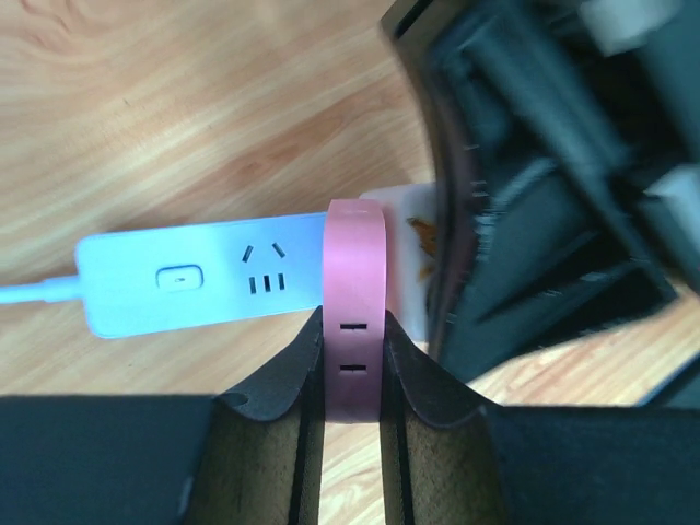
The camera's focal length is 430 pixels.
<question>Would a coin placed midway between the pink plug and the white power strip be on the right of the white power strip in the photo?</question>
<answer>Yes</answer>
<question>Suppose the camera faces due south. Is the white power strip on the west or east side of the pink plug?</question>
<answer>East</answer>
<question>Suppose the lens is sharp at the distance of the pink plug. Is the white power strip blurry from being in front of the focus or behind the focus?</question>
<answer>Behind the focus</answer>
